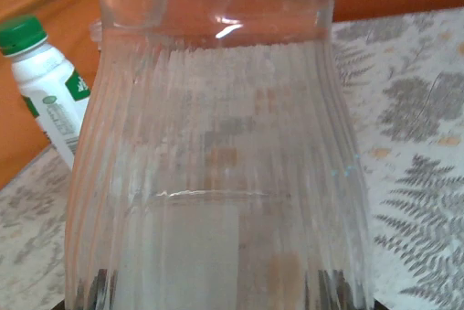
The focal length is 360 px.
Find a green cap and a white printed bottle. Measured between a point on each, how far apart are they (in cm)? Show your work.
Green cap: pixel (21, 33), depth ≈ 28.4 cm
White printed bottle: pixel (56, 93), depth ≈ 30.8 cm
Gap in the image plane ≈ 4.8 cm
Depth gap = 30.8 - 28.4 = 2.4 cm
Total distance = √(gap in the image plane² + depth gap²) = √(4.8² + 2.4²) = 5.4 cm
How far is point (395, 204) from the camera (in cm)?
28.5
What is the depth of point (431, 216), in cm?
26.6
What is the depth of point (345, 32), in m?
0.552
